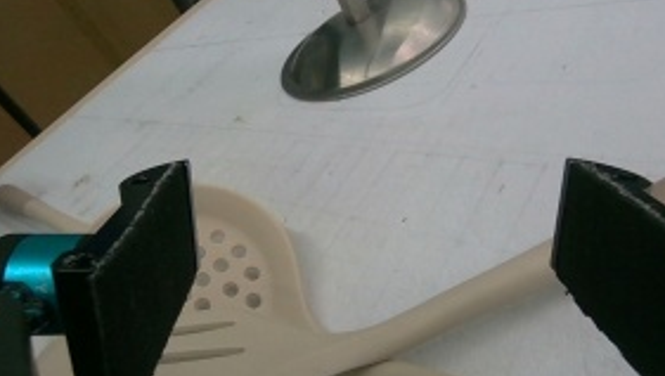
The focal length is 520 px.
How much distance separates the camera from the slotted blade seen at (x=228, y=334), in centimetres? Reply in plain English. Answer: The depth is 20.8 cm.
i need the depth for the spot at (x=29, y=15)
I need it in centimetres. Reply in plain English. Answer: The spot at (x=29, y=15) sits about 177.1 cm away.
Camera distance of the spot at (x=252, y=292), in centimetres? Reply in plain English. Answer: Somewhere near 22.7 cm.
